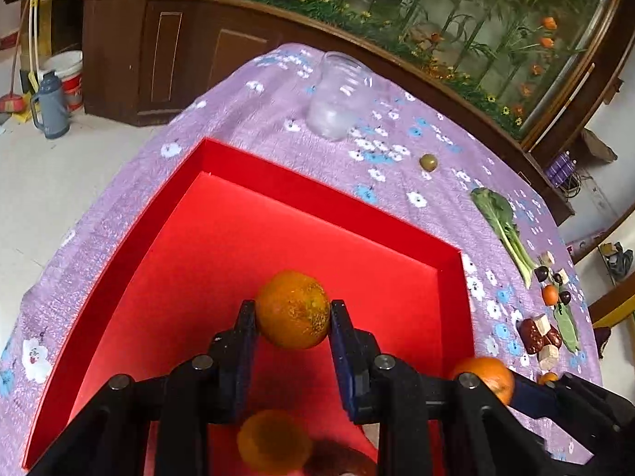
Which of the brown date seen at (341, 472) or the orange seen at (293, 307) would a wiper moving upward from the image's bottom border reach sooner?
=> the brown date
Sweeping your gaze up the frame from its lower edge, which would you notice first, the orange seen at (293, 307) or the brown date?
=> the brown date
